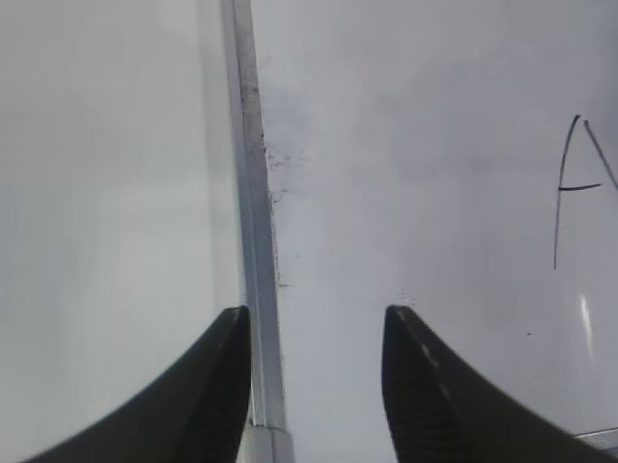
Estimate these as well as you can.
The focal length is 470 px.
> Camera-to-spot at 523,284 range? Give it in m.
Approximately 0.285 m.
> need distance the spot at 234,240 to the spot at 76,383
Give it in m.
Approximately 0.103 m.
> Find which of the spot at 586,126 and the spot at 234,240 lies farther from the camera.
The spot at 586,126.
